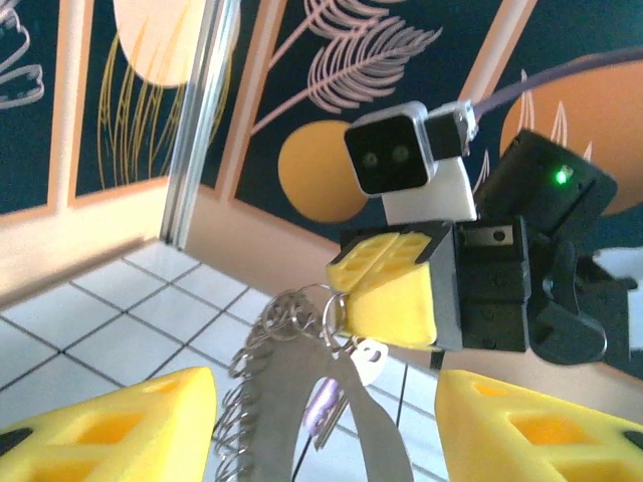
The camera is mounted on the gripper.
Verify: point [103, 119] has smaller depth from the camera than point [472, 319]. Yes or no?
no
Quick one: depth of point [45, 380]? Use cm. Number only.
41.9
the depth at point [120, 280]? Use cm. Number only.
60.2
Going by depth from the camera, is point [634, 229] the nearer one relative to point [569, 311]? Yes or no?
no
